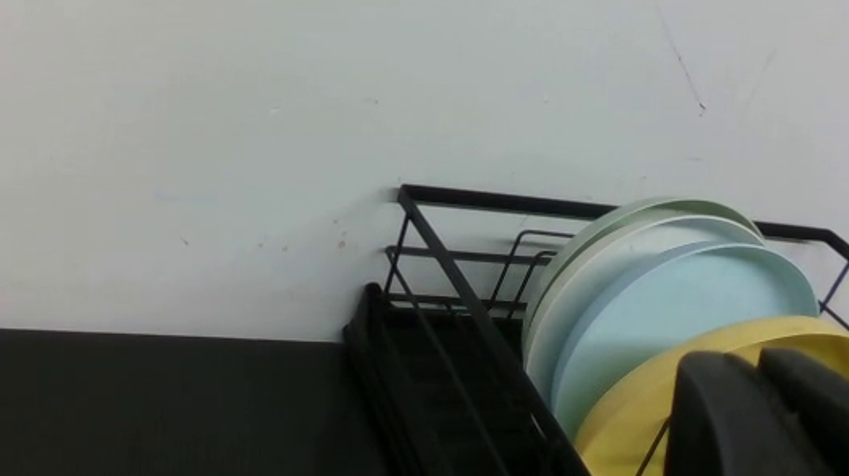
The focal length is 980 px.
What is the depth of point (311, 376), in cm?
69.6
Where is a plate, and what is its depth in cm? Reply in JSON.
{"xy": [686, 292], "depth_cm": 61.6}
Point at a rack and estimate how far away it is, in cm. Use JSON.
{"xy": [409, 339], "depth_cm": 74.2}
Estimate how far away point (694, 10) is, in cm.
69.8
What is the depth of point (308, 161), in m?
0.68
